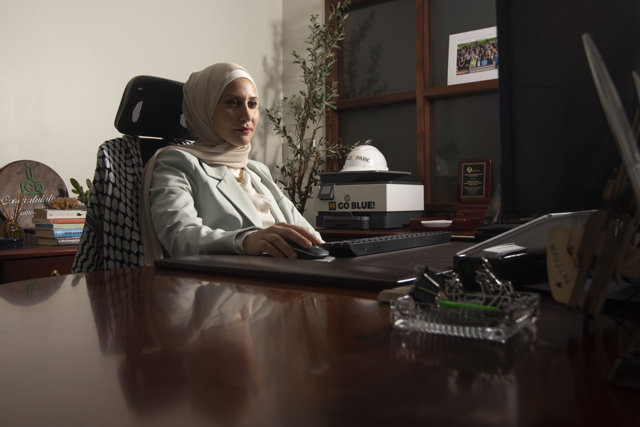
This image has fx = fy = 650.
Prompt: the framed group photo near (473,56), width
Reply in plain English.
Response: Close to 34.7 centimetres.

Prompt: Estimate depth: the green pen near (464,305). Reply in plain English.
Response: The depth is 76.3 centimetres.

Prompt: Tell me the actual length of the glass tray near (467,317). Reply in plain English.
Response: I make the glass tray near (467,317) about 17.2 centimetres.

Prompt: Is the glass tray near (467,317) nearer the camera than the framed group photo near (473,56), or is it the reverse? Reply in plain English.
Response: I'd say the glass tray.

